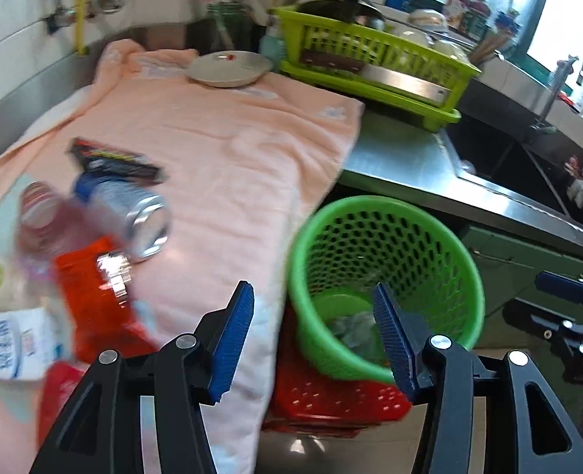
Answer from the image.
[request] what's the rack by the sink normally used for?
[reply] drying washed dishes
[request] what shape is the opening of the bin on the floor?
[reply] The bin's opening is round.
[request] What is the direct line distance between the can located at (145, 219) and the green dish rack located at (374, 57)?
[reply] 47.9 cm
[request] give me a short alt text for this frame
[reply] A gripper's dark fingers reach over a kitchen area with a green bin and a cloth-covered surface cluttered with cans and packets.
